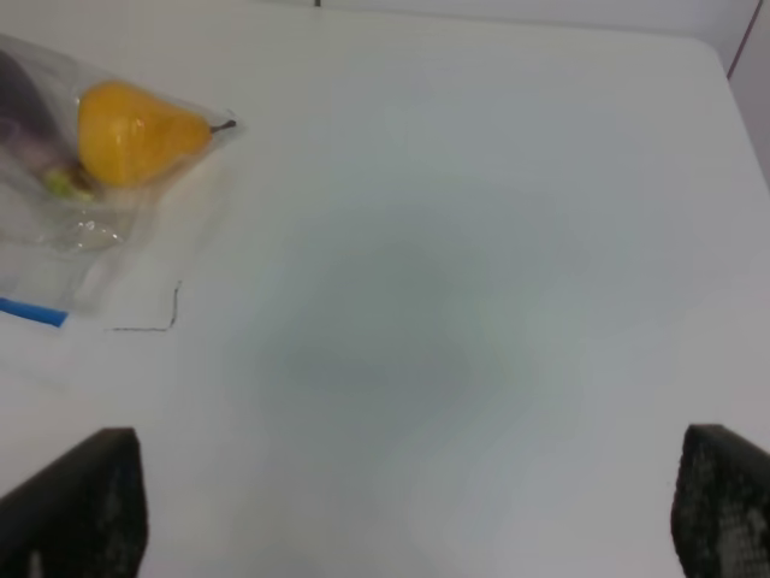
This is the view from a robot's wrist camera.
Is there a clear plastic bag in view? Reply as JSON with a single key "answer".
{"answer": "yes"}
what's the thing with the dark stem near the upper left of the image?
a yellow-orange pear
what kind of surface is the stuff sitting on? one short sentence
It's a plain, smooth white tabletop.
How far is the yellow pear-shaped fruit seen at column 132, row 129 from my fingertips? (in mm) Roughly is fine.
446 millimetres.
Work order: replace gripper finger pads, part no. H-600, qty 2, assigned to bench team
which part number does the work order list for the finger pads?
H-600
